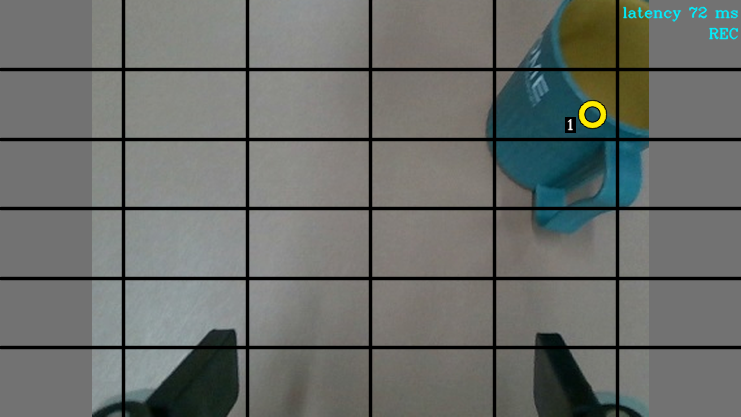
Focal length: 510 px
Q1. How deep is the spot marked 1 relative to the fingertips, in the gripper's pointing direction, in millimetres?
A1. 58 mm

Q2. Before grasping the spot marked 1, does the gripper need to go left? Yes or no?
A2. No

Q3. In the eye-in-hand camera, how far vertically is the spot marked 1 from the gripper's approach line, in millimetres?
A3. 74 mm up

